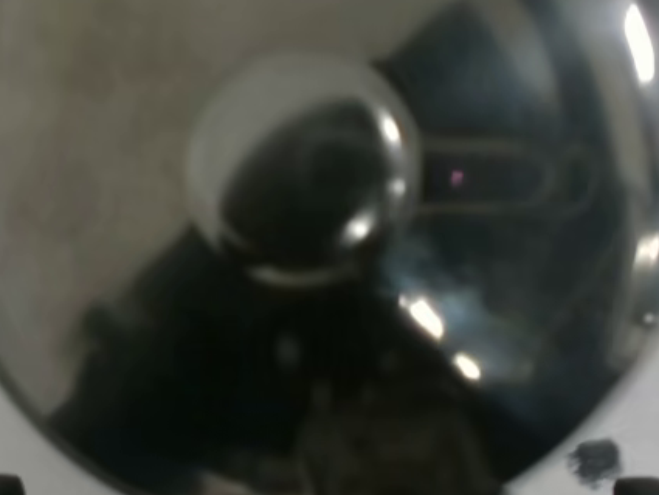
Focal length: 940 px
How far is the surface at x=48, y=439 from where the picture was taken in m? The surface at x=48, y=439 sits about 0.195 metres away.
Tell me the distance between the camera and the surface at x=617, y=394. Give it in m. The depth is 0.190 metres.
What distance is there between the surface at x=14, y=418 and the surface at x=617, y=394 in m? The distance is about 0.125 metres.
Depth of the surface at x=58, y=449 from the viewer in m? 0.196 metres from the camera.
